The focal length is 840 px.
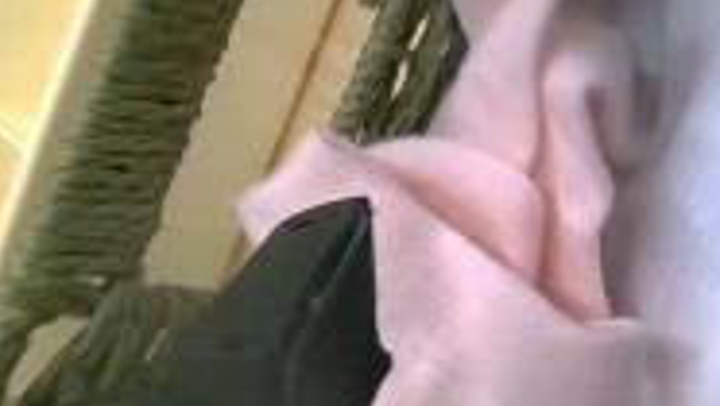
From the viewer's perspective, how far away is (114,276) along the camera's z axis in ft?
0.48

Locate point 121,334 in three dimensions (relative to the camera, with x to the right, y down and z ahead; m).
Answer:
(-0.039, 0.022, 0.152)

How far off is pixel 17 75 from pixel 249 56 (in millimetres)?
119

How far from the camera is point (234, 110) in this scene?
10.34 inches

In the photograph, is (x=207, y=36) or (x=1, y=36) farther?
(x=1, y=36)

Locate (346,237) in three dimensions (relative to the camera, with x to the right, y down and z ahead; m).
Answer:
(-0.001, 0.004, 0.092)

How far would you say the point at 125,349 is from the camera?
0.15 meters

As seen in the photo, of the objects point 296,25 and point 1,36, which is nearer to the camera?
point 296,25

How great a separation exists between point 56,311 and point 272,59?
138 millimetres

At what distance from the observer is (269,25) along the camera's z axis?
259 millimetres

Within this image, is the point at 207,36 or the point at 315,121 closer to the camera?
the point at 207,36

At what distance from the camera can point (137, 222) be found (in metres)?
0.14

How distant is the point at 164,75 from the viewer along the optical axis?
5.43 inches

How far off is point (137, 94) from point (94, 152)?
1.1cm

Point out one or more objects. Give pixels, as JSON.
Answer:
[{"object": "pink sock", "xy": [512, 280]}]

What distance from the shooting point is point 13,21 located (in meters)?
0.33

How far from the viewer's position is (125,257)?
14.6cm
